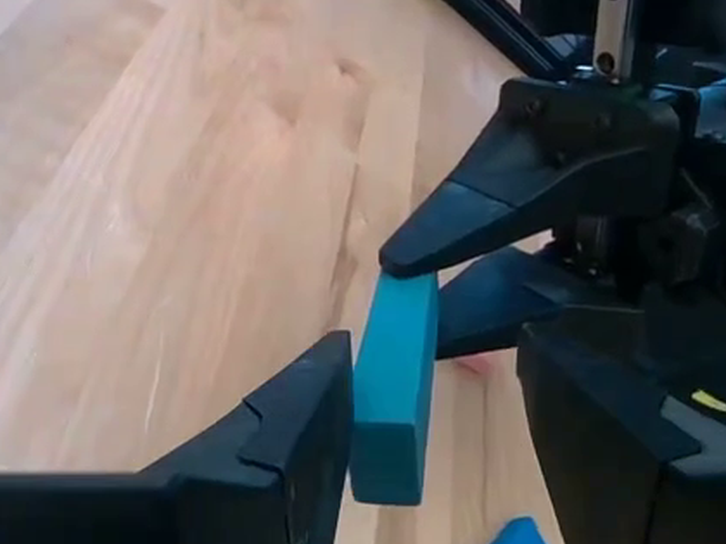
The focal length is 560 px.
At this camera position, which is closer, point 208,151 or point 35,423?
point 35,423

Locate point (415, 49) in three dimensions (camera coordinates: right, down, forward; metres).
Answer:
(0.046, -0.192, 0.479)

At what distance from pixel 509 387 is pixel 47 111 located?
29.9 cm

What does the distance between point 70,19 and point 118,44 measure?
0.02 m

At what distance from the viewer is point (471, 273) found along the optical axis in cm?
18.7

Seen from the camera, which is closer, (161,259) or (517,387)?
(161,259)

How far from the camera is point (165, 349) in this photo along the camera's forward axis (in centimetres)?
23.1

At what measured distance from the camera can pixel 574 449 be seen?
77 millimetres

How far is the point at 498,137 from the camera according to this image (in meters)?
0.17

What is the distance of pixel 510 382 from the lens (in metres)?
0.37

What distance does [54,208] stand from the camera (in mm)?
227

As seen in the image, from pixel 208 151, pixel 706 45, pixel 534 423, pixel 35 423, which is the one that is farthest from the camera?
pixel 208 151

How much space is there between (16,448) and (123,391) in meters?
0.04

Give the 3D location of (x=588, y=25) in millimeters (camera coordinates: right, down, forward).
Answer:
(70, -77, 170)

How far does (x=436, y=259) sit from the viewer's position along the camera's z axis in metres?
0.14

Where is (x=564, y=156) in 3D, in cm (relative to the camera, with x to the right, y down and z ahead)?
(5.8, -3.3, 15.9)

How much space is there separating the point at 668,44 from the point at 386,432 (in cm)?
13.1

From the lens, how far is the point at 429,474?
29.1 centimetres

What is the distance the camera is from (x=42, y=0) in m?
0.27

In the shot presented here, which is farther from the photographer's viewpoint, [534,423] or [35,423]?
[35,423]

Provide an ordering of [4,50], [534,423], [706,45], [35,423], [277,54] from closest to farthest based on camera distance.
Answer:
[534,423], [706,45], [35,423], [4,50], [277,54]

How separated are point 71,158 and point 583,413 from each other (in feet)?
0.78

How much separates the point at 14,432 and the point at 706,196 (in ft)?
0.76
